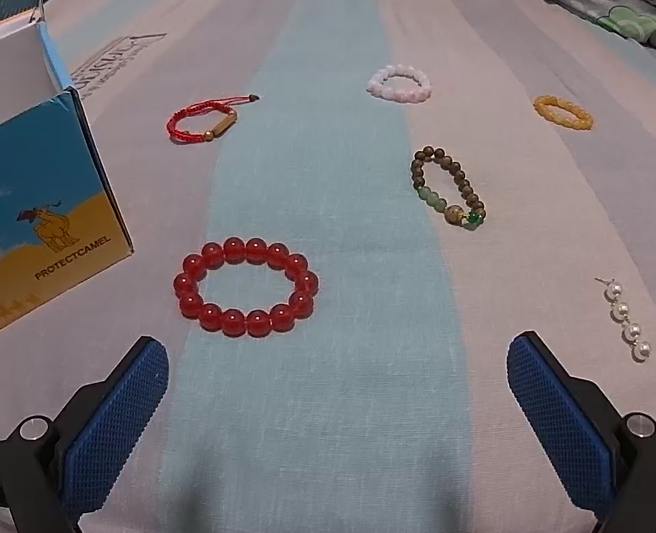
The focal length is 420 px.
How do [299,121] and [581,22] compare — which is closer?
[299,121]

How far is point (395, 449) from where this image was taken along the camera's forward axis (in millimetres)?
181

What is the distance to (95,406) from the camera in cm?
7.7

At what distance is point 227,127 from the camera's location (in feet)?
1.090

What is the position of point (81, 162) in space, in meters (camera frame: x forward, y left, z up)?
(0.189, 0.130, 0.052)

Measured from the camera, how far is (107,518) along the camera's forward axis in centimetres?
15.4

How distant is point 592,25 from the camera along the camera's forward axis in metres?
0.668

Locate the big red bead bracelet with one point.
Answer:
(246, 288)

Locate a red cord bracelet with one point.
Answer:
(201, 121)

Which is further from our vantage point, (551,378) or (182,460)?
(182,460)

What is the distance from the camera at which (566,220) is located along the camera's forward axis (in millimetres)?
270

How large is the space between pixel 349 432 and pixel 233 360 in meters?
0.069

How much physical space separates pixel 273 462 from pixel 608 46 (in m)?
0.841

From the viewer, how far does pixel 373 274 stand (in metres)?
0.244

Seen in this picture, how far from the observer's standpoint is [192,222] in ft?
0.879

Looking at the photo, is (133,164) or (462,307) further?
(133,164)

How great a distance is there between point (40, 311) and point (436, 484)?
0.245m

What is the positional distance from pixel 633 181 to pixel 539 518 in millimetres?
301

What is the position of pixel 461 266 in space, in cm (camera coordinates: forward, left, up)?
(24.6, -8.1, -0.1)
